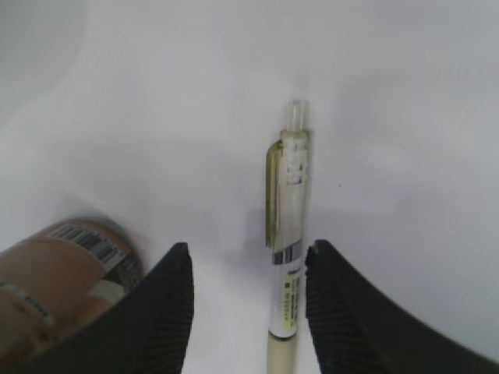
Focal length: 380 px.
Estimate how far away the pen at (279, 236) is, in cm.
15.4
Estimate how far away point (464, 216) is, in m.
0.139
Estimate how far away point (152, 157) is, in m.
0.160
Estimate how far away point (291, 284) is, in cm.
14.9
